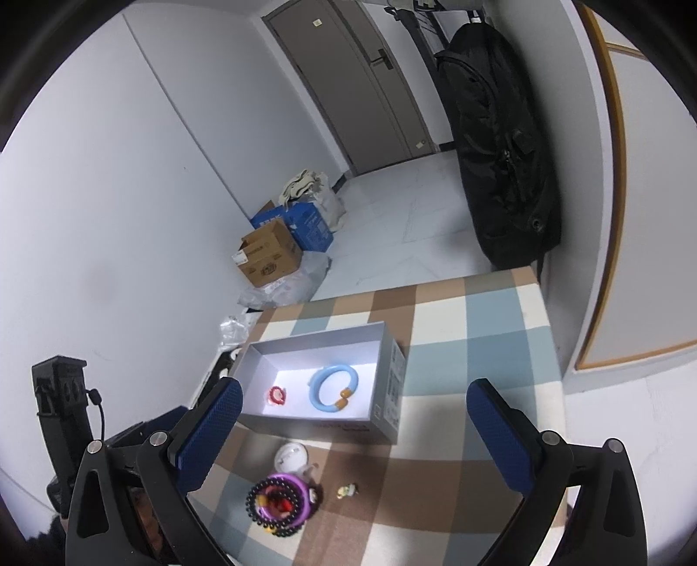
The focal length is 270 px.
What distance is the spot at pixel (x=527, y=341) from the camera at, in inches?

8.5 inches.

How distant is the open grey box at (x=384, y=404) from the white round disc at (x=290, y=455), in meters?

0.126 meters.

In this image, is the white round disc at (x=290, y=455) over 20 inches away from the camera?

No.

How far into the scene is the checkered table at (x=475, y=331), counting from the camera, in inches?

10.1 inches.

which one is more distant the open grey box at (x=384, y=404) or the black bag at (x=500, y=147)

The black bag.

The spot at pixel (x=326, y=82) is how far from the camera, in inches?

69.5 inches.

